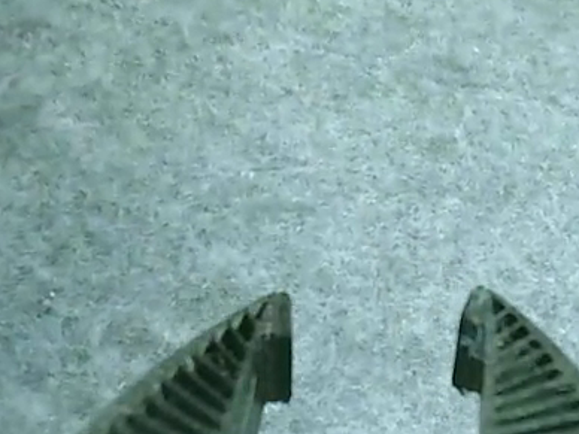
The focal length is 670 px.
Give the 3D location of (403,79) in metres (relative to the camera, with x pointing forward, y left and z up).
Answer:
(0.236, -0.041, 0.049)

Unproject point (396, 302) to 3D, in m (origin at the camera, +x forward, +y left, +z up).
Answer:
(0.212, -0.034, -0.027)

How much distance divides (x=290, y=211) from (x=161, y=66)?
6.4cm

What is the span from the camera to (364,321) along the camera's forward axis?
209 mm

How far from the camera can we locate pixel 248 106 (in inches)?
8.80

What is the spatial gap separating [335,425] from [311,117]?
0.098m

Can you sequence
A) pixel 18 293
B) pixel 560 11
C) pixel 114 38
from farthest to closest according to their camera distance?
pixel 560 11
pixel 114 38
pixel 18 293

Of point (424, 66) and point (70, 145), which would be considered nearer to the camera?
point (70, 145)

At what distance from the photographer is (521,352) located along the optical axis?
10.7 cm

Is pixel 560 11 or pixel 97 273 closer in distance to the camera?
pixel 97 273

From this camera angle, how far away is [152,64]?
0.223 metres

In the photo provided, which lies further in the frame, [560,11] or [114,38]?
[560,11]

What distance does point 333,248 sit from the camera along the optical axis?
21.4 centimetres

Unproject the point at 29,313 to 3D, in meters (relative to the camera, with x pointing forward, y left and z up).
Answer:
(0.196, 0.072, -0.027)

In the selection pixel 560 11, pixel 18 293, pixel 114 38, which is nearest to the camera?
pixel 18 293

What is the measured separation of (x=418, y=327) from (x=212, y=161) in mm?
84

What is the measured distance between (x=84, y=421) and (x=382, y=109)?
0.438 feet

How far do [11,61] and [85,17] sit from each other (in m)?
0.028

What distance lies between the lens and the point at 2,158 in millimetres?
207

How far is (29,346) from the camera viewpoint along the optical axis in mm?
193

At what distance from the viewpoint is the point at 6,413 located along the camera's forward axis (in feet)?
0.616

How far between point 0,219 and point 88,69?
0.054m

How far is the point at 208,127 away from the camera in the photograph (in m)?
0.219
